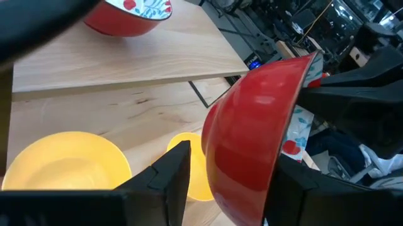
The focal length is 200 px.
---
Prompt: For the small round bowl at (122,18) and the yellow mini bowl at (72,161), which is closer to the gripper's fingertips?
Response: The small round bowl.

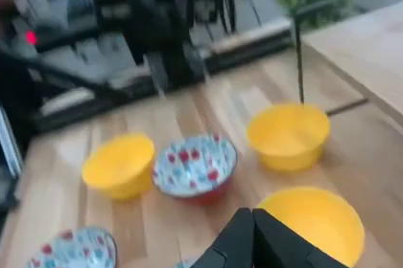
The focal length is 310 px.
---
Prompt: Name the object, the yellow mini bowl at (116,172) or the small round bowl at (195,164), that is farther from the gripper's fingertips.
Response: The yellow mini bowl.

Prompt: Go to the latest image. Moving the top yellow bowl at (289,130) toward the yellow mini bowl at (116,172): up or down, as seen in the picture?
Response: Down.

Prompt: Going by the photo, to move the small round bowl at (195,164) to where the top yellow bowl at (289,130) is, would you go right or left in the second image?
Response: Right.

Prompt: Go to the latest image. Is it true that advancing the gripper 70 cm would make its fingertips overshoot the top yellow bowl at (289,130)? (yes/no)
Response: Yes.

